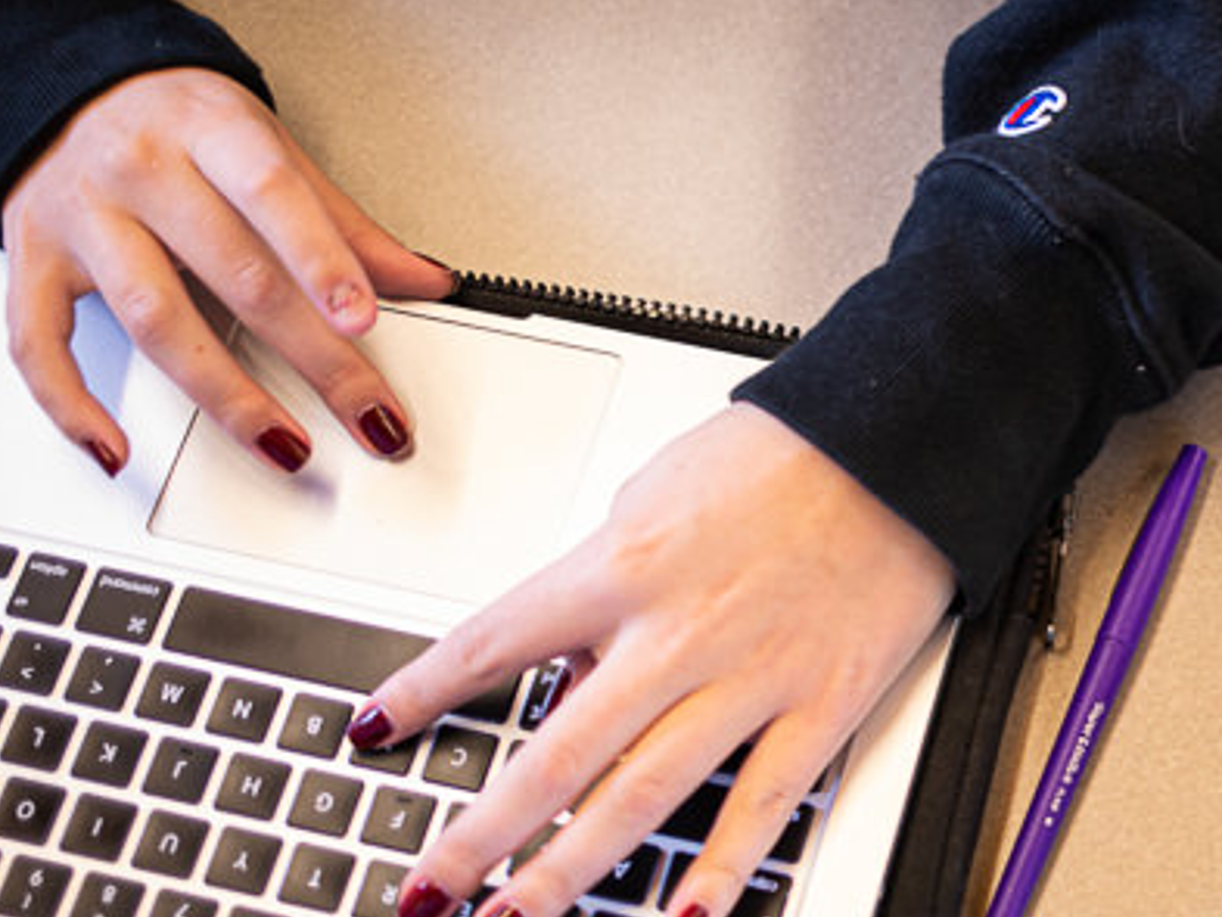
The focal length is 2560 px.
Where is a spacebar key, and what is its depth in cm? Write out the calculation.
Position in the image: (287, 641)
Edge pixels: (172, 620), (415, 657)
Size in pixels = √((415 − 172)² + (657 − 620)²) = 246 px
Physical size ≈ 6.1 cm
Depth = focal length × physical size / size in pixels = 2560 × 6.1 / 246 = 63.5 cm
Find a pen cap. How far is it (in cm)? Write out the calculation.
Position in the image: (1155, 548)
Edge pixels: (1114, 638), (1198, 446)
Size in pixels = √((1198 − 1114)² + (638 − 446)²) = 210 px
Physical size ≈ 5.4 cm
Depth = focal length × physical size / size in pixels = 2560 × 5.4 / 210 = 65.8 cm
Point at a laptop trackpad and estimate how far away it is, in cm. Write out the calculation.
Position in the image: (430, 492)
Edge pixels: (150, 523), (598, 418)
Size in pixels = √((598 − 150)² + (523 − 418)²) = 460 px
Physical size ≈ 11.9 cm
Depth = focal length × physical size / size in pixels = 2560 × 11.9 / 460 = 66.2 cm
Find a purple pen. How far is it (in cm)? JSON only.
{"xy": [1096, 694], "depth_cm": 63.9}
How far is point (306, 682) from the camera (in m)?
0.633
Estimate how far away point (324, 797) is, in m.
0.621
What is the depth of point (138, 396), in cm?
68.0
